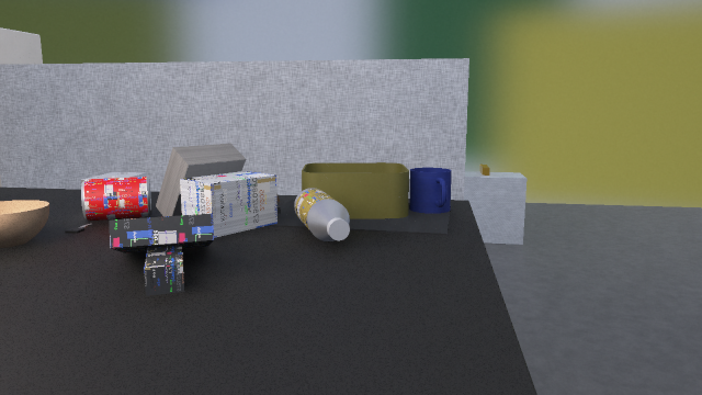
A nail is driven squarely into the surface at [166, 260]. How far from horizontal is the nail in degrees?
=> 89
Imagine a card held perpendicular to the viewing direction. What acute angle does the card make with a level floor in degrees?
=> 80
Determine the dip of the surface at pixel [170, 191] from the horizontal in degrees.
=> 90
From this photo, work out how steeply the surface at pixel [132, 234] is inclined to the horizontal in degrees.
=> 73
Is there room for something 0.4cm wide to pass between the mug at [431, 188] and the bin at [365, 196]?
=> yes
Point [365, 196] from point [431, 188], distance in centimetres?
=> 13.3
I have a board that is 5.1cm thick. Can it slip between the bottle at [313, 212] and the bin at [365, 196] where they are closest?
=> no
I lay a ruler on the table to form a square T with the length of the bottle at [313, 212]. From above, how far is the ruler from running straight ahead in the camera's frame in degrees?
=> 74
